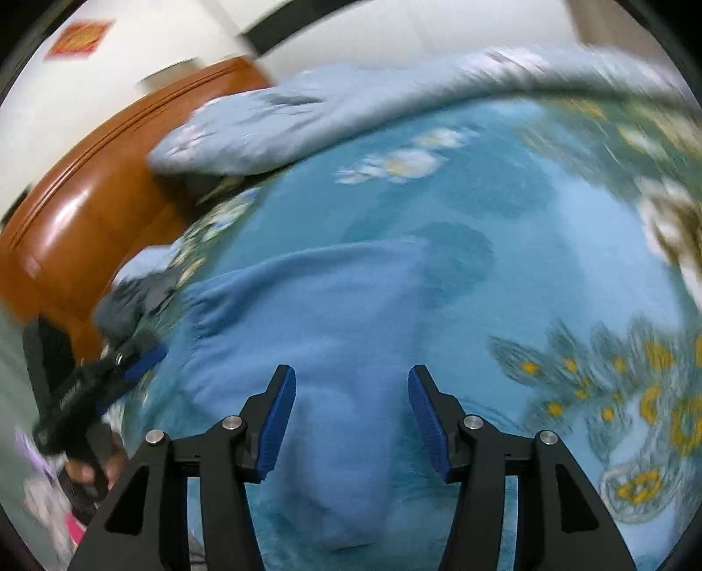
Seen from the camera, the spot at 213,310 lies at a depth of 226 millimeters.
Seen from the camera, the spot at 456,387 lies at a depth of 141 millimeters.
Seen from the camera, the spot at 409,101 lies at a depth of 417 millimeters.
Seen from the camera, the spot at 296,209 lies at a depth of 409 millimeters.
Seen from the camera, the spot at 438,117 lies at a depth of 390 millimeters.
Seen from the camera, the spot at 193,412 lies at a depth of 236 millimeters.
